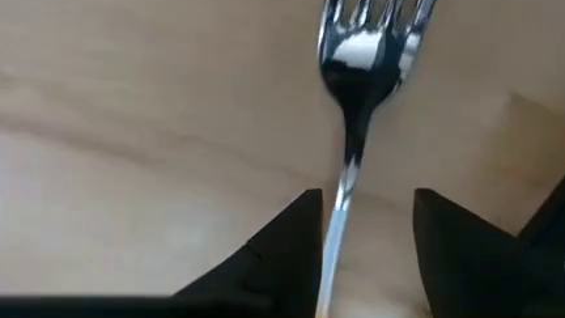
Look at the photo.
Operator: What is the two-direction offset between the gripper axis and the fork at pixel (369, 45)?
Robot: 0.1 centimeters to the left, 3.9 centimeters up.
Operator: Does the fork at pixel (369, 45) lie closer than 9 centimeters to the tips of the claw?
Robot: Yes.
